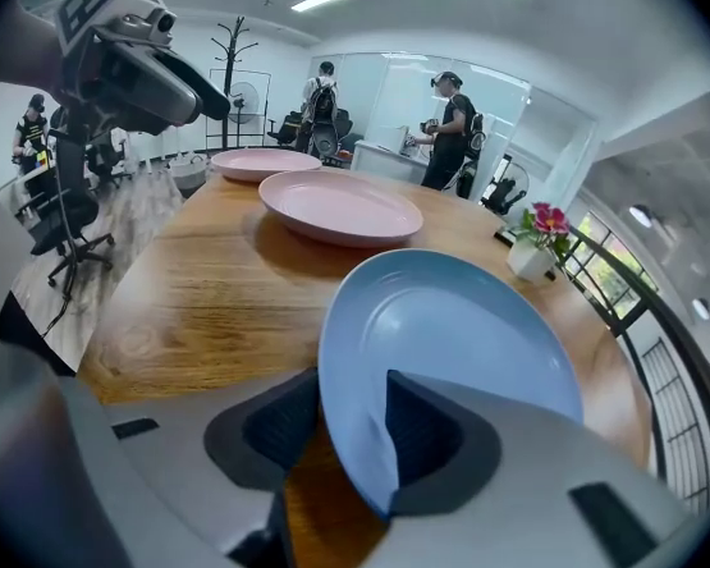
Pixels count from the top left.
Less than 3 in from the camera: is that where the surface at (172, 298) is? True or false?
False.
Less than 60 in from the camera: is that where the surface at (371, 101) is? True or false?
False.
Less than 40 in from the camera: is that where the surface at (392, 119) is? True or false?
False.
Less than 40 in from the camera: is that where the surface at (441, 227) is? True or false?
True.
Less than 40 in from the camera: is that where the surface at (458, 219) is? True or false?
True.
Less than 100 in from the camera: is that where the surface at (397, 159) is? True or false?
True.
